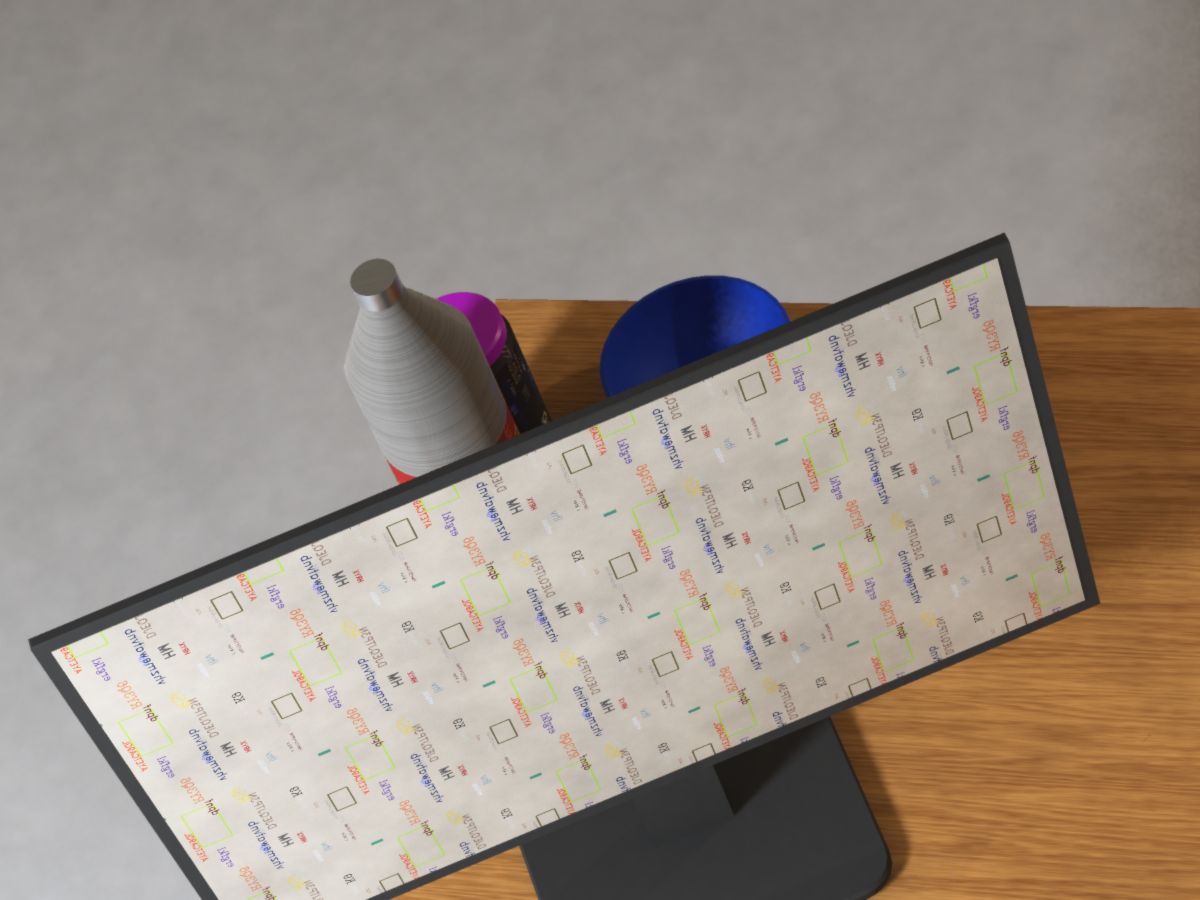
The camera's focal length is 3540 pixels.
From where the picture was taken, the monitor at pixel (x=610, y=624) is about 2.08 m away.
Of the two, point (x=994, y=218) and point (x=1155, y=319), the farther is point (x=994, y=218).
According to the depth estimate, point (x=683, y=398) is 1.95 m from the camera.
